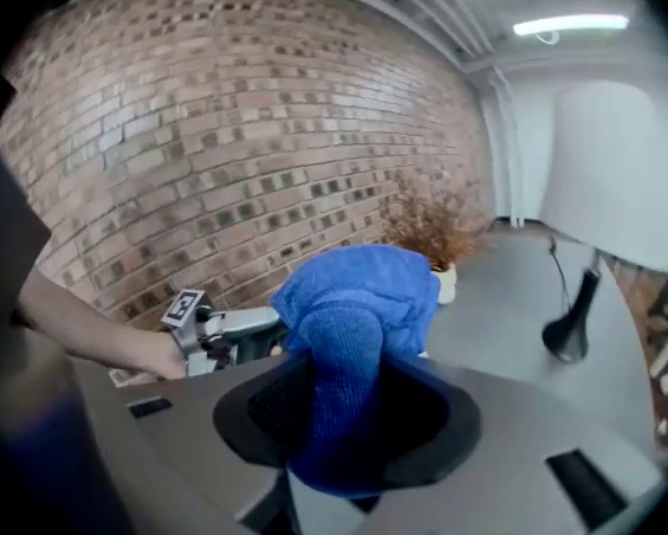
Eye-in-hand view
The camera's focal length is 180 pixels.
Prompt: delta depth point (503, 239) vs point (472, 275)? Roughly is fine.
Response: 4 inches.

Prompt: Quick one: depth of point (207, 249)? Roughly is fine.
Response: 18 inches.

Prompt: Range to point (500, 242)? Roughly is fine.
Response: 20 inches.

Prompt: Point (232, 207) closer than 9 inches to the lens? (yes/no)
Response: No.

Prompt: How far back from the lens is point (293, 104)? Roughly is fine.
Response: 20 inches.

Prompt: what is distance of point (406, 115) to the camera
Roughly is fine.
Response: 31 inches.

